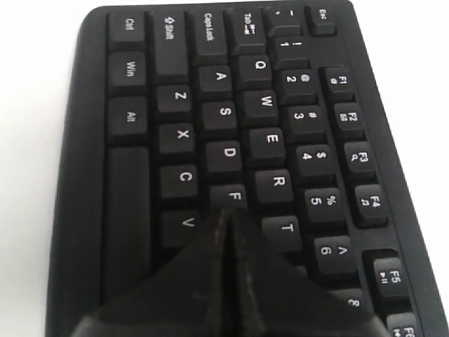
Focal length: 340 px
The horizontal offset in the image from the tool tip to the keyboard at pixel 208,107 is 0.8 cm to the left.
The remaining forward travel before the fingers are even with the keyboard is 4.6 cm.
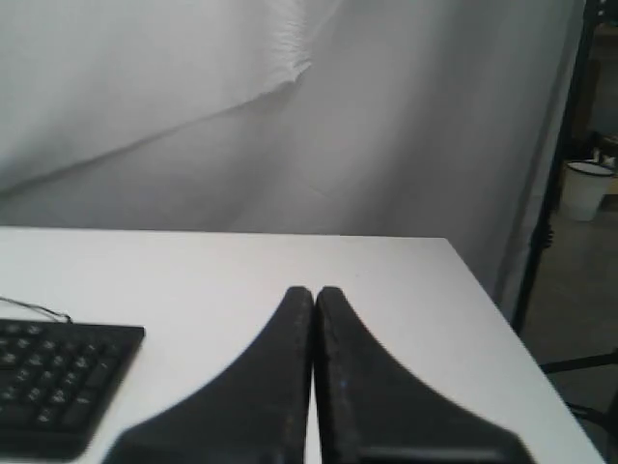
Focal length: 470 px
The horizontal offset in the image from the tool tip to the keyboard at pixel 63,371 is 20.5 cm to the left.
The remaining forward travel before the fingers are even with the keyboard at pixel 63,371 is 23.4 cm.
